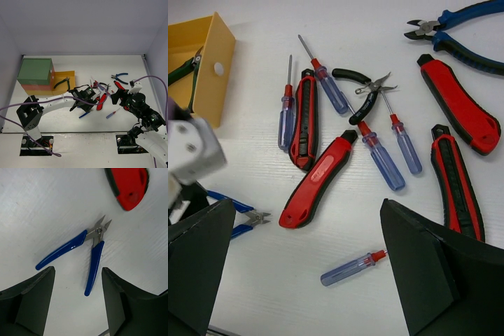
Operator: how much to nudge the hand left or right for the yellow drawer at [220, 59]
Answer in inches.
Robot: Left by 5.7 inches.
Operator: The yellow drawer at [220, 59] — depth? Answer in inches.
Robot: 18.2 inches.
